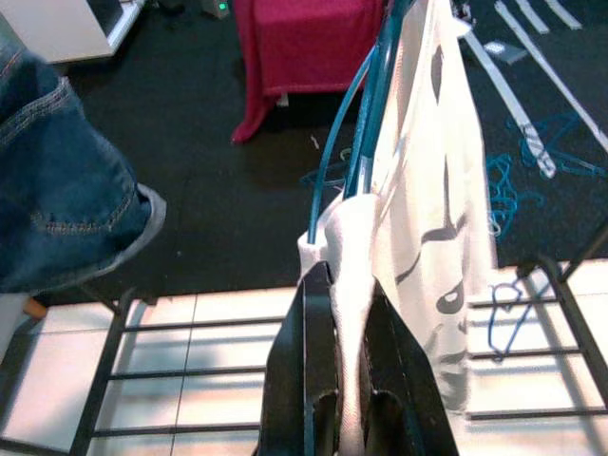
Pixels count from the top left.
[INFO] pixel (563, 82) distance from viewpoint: 121.5 centimetres.
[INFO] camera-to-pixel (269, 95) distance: 120.3 centimetres.
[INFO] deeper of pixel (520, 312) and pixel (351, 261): Pixel (520, 312).
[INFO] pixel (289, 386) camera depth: 6.7 centimetres.
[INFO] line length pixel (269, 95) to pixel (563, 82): 93.2 centimetres.
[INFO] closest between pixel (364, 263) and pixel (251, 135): Pixel (364, 263).
